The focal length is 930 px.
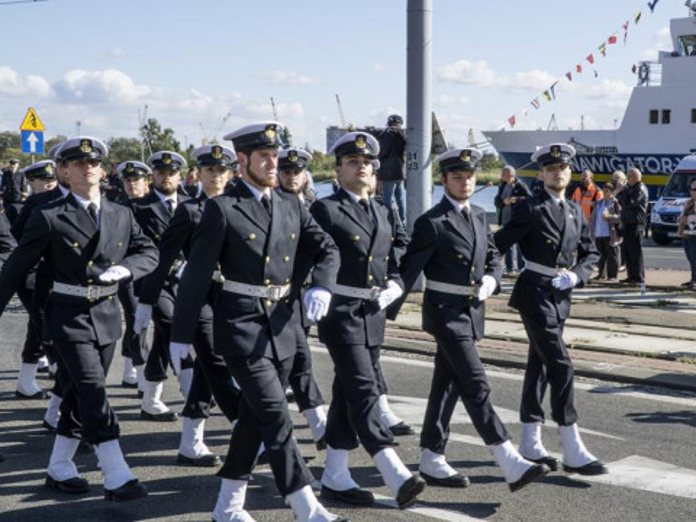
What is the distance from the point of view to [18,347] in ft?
35.5

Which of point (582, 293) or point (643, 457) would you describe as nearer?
point (643, 457)

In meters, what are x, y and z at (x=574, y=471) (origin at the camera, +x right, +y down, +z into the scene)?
(1.41, 1.32, 5.73)

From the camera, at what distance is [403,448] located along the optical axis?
6.42 metres

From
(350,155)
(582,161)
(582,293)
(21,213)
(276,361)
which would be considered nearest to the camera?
(276,361)

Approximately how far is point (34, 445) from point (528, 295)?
3.67 m

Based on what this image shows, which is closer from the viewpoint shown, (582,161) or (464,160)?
(464,160)

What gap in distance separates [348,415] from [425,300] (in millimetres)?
903

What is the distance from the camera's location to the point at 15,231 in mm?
7934

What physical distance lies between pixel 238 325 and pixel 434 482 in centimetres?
176

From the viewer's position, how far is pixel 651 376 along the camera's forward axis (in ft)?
27.3

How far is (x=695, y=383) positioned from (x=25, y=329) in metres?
8.28

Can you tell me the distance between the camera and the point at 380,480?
227 inches

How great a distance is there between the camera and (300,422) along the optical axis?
7.24 m

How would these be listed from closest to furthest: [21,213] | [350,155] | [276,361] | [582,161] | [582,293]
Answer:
[276,361] < [350,155] < [21,213] < [582,293] < [582,161]

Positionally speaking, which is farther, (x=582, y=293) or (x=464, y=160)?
(x=582, y=293)

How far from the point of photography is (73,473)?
5.70m

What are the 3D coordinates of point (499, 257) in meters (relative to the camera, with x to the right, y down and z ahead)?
(1.00, -0.02, 6.06)

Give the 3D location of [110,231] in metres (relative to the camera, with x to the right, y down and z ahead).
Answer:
(-1.44, -0.18, 5.69)

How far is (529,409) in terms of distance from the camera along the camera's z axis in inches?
233

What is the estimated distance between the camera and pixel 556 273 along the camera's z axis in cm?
596

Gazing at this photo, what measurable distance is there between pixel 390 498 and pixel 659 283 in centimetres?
1106

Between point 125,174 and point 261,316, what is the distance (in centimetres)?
391
